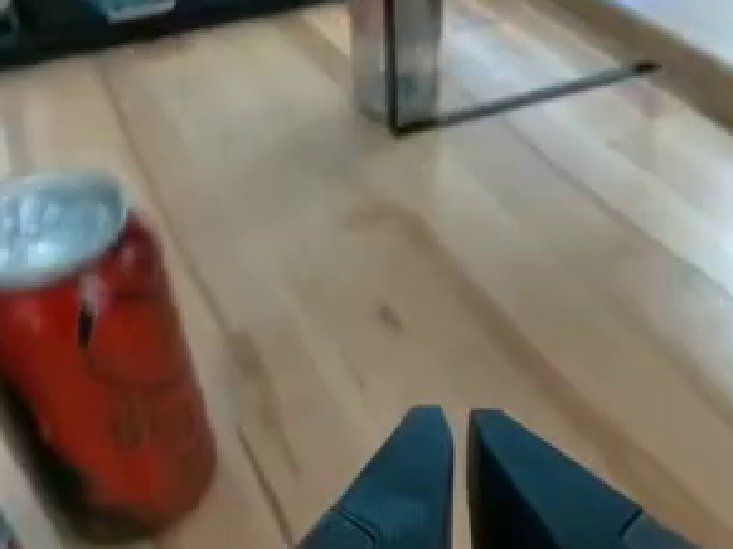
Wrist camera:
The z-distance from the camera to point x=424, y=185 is 463 mm.
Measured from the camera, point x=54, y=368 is 227 mm away.
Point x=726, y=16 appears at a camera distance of 264 mm.
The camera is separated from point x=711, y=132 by 490 mm.
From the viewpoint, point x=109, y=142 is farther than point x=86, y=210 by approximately 282 mm.
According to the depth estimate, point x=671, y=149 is 477 mm from the camera.
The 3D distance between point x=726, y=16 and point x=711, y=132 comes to 243 mm.
